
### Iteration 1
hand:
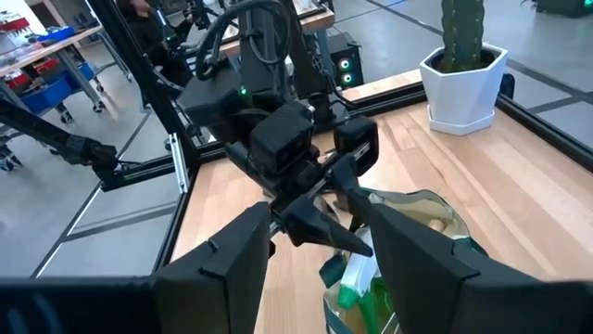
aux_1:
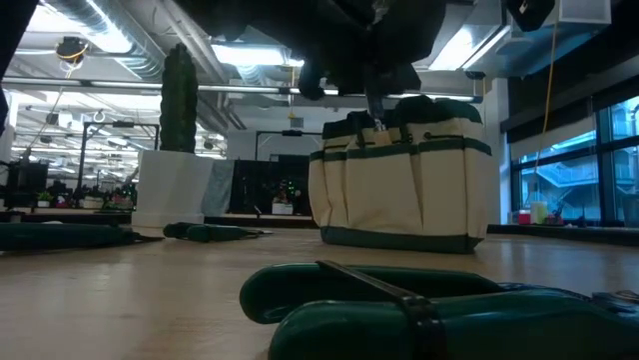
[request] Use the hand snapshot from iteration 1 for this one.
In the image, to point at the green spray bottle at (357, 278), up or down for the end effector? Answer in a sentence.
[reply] To aim directly at the green spray bottle at (357, 278), the end effector must shift, in its own camera frame, down.

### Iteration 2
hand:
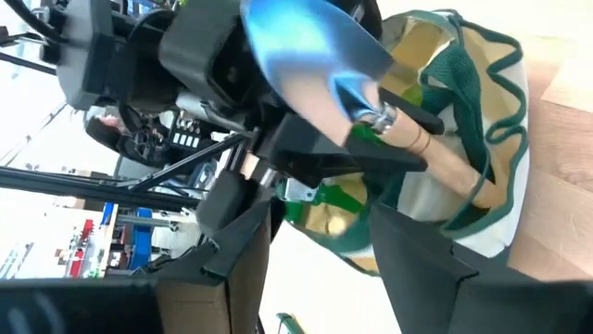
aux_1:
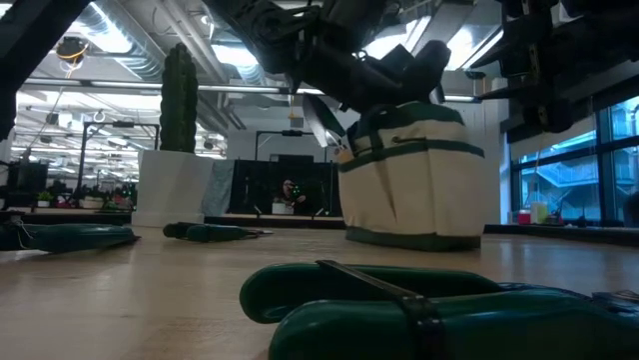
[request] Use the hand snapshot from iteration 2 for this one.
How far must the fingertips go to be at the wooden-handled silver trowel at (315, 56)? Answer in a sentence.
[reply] The distance separating the wooden-handled silver trowel at (315, 56) from the fingertips is 6.6 centimetres.
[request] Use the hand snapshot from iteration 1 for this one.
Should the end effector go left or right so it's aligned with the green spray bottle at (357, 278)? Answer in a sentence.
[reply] To reach the green spray bottle at (357, 278), the hand has to go right.
